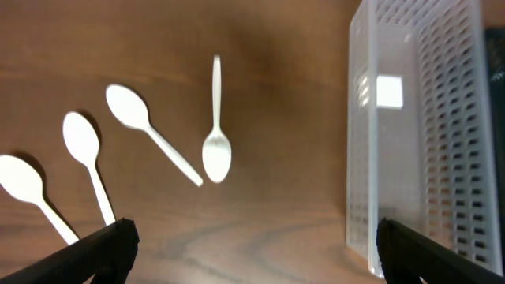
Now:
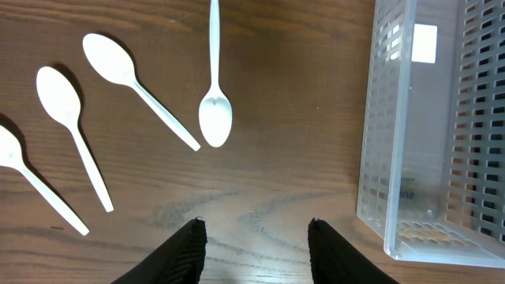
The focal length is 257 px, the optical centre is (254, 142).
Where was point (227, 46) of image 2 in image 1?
[227, 96]
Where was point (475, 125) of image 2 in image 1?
[441, 158]
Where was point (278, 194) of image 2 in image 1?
[273, 224]
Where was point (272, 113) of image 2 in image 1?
[267, 152]
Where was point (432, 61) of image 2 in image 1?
[400, 105]
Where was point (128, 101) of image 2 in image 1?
[141, 142]
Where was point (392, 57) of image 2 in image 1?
[363, 103]
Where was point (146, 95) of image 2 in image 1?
[157, 137]
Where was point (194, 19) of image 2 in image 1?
[200, 74]
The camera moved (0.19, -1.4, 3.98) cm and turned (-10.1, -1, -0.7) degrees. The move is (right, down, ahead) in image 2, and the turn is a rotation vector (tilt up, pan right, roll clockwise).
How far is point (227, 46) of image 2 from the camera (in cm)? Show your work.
Same point in image 1: (227, 96)
Lens distortion: small
With the camera's turn undone = (227, 96) rotated by (10.1, 1, 0.7) degrees = (231, 47)
Parallax in x = 231 − 227 = 4 px, too small to triangulate
Depth by eye ≈ 29.4 cm
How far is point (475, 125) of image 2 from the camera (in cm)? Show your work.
Same point in image 1: (441, 158)
Lens distortion: small
With the camera's turn undone = (441, 158) rotated by (10.1, 1, 0.7) degrees = (449, 115)
Parallax in x = 449 − 475 = -26 px
Pixels from centre = 449 − 254 = 195 px
Depth = (focal length × move right − pixels from centre × move ahead) ÷ parallax = (257 × 0.19 − 195 × 3.98) ÷ (-26) = (48.83 − 776.1) ÷ (-26) = -727.27 ÷ (-26) = 28.0 cm
